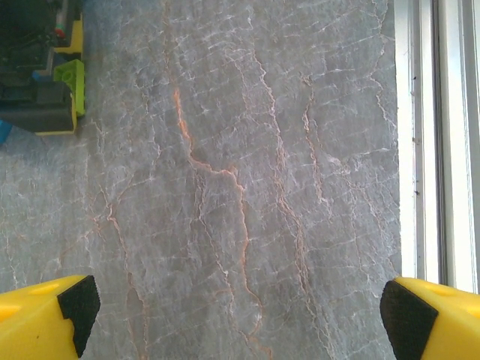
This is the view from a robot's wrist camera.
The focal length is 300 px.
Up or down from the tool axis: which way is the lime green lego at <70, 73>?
Up
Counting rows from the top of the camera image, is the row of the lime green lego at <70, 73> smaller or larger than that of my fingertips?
Smaller
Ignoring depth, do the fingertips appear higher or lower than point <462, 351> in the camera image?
Higher
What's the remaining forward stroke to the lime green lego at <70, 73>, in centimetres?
25.9 cm
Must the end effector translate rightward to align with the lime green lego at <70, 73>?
No
